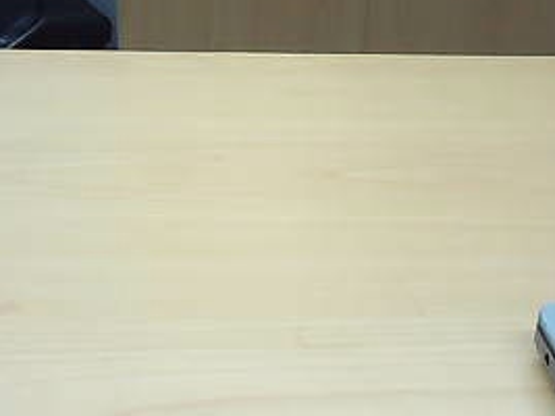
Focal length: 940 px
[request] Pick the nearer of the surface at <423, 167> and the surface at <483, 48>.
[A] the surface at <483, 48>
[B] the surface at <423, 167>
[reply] [B]
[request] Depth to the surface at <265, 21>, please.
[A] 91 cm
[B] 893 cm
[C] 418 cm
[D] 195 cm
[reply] [D]
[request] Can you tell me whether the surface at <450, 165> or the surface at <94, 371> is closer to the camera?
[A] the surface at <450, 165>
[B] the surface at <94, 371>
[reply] [B]
